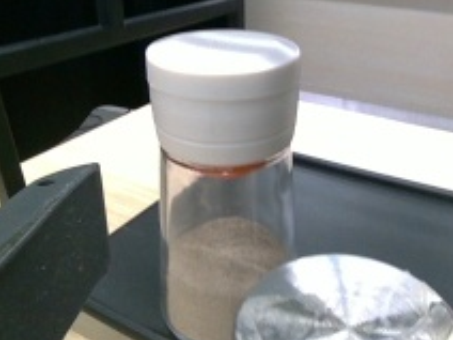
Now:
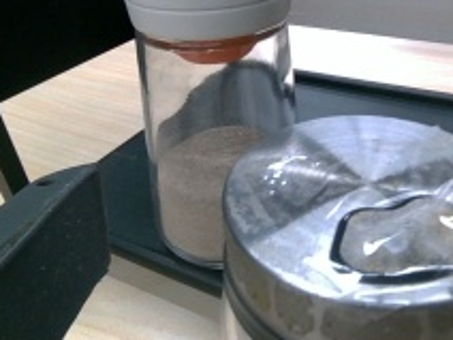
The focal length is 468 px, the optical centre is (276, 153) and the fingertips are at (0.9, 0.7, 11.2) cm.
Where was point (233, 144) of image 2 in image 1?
[236, 236]
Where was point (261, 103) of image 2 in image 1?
[263, 204]
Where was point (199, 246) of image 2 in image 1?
[200, 334]
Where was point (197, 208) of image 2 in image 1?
[201, 301]
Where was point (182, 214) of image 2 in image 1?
[187, 305]
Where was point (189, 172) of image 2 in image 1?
[195, 263]
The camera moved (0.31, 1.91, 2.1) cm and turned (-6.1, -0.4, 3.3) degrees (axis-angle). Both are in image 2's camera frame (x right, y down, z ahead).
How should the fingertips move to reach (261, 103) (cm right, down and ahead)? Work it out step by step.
Same point in image 1: (263, 204)
Lens distortion: small
Without the rotation = (263, 204) rotated by (6.1, 0.4, -3.3) degrees = (268, 155)
Parallax in y = 155 − 103 = 52 px
Pixels from centre = 155 − 153 = 2 px
Depth = (focal length × move down − pixels from centre × move ahead) / parallax = (468 × 1.91 − 2 × 2.1) / 52 = (893.88 − 4.2) / 52 = 889.68 / 52 = 17.1 cm
Right of the camera = (x − centre x) × depth / focal length = (261 − 276) × 17.1 / 468 = -0.5 cm
Down from the camera = (y − centre y) × depth / focal length = (103 − 153) × 17.1 / 468 = -1.8 cm
From the fingertips = (right, down, depth) − fingertips = (-0.5, -1.8, 17.1) − (0.9, 0.7, 11.2) = (-1.4, -2.5, 5.9) cm
Between the fingers? no
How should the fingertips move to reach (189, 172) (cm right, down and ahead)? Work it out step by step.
Same point in image 1: (195, 263)
Lens distortion: small
Without the rotation = (195, 263) rotated by (6.1, 0.4, -3.3) degrees = (205, 216)
Parallax in y = 216 − 172 = 44 px
Pixels from centre = 216 − 153 = 63 px
Depth = (focal length × move down − pixels from centre × move ahead) / parallax = (468 × 1.91 − 63 × 2.1) / 44 = (893.88 − 132.3) / 44 = 761.58 / 44 = 17.3 cm
Right of the camera = (x − centre x) × depth / focal length = (189 − 276) × 17.3 / 468 = -3.2 cm
Down from the camera = (y − centre y) × depth / focal length = (172 − 153) × 17.3 / 468 = 0.7 cm
From the fingertips = (right, down, depth) − fingertips = (-3.2, 0.7, 17.3) − (0.9, 0.7, 11.2) = (-4.1, 0.0, 6.1) cm
Between the fingers? no
